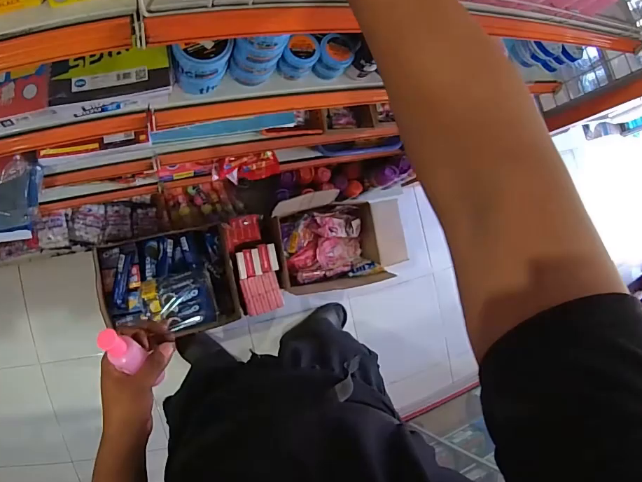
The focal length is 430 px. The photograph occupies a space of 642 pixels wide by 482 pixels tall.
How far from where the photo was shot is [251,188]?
1.405 meters

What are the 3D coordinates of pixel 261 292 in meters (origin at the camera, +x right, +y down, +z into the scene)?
(-0.171, 0.151, 1.254)

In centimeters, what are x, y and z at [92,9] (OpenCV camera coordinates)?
(-20.3, -20.2, 30.4)

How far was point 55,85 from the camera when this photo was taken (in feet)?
1.494

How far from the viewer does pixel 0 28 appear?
286mm

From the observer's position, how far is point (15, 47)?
34.0 centimetres

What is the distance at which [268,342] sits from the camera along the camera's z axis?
1557 millimetres

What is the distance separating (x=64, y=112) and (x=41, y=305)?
4.380 ft

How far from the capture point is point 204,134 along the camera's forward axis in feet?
2.579

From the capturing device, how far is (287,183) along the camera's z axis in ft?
4.471

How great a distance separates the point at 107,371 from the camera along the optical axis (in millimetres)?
436

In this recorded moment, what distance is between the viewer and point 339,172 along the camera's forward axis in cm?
142.8

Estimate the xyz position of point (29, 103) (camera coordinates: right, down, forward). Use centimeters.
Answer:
(-39.8, -17.8, 46.9)
